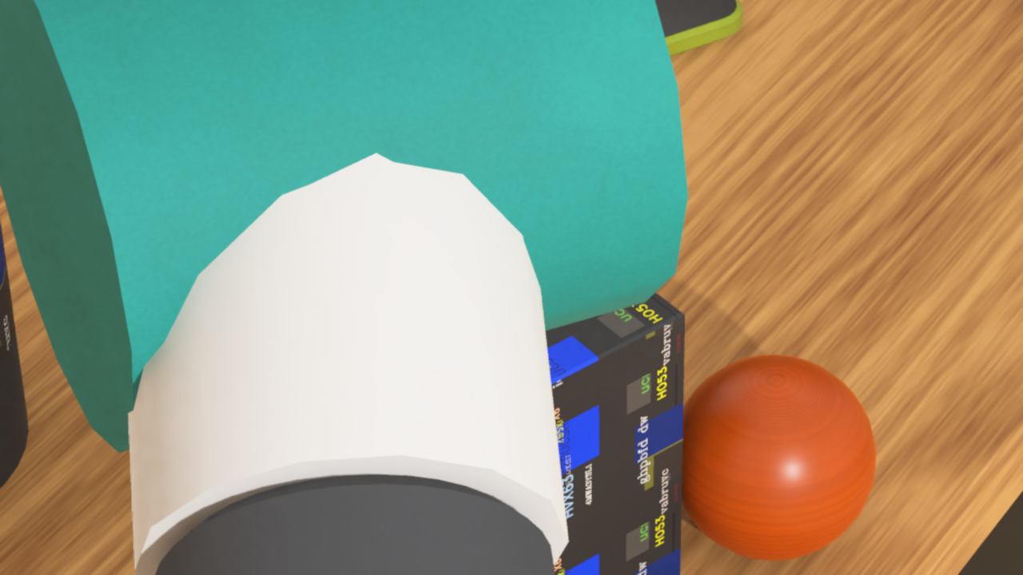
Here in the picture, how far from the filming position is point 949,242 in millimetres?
1086

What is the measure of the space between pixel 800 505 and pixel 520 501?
1.595ft

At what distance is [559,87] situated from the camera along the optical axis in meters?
0.481

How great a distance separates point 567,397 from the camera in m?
0.898

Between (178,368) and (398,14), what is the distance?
57 mm

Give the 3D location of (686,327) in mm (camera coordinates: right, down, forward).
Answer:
(53, 12, 1056)

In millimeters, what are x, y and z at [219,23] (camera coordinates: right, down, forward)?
(-39, -35, 471)

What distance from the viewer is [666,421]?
0.930m

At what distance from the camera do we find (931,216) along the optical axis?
109.6 centimetres

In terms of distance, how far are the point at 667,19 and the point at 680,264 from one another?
0.393 feet

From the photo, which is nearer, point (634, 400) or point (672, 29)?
point (634, 400)

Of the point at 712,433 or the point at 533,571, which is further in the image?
the point at 712,433

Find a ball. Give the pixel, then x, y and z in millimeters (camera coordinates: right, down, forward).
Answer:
(775,457), at (71, 46, 940)

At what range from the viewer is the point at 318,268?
18.24 inches

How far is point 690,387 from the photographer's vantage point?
103.5cm

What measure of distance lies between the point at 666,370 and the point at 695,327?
0.455ft

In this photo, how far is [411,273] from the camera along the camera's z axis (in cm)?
46.5

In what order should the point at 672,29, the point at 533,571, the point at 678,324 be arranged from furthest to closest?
the point at 672,29, the point at 678,324, the point at 533,571
